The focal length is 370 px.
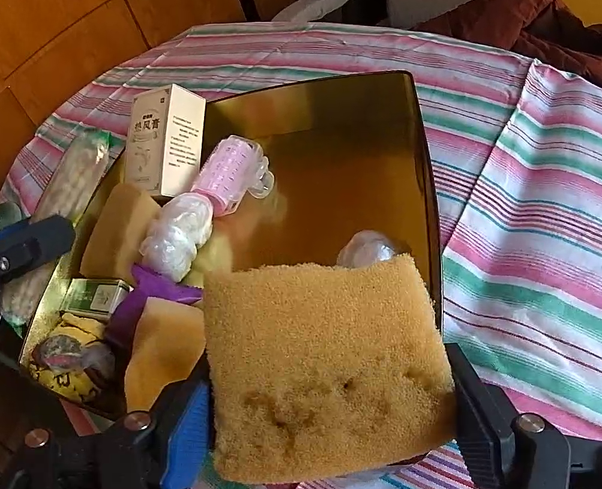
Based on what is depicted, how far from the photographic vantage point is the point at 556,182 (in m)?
0.227

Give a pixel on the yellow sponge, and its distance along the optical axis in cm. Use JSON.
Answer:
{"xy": [327, 370], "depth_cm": 9.1}

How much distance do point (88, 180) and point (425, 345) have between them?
0.154 m

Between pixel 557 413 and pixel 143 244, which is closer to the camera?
pixel 557 413

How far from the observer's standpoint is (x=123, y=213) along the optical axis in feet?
0.845

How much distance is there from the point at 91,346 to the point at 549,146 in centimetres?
38.5

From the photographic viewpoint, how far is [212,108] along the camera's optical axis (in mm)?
330

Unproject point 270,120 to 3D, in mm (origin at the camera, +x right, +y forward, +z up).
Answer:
(-30, 332, 116)

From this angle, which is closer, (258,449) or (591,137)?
(258,449)

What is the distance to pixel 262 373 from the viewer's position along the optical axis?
9.2cm

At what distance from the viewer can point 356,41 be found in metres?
0.439

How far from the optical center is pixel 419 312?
9.7 cm

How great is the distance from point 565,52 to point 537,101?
0.170 metres

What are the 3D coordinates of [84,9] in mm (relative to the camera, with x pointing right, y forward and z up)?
(-561, 677, 592)

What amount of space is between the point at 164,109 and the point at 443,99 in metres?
0.251

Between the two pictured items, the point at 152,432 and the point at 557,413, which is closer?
the point at 152,432

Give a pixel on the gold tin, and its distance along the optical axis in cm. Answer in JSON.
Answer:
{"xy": [381, 118], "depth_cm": 30.2}

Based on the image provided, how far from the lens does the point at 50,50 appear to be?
2.153 feet

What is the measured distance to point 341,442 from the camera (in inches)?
3.36
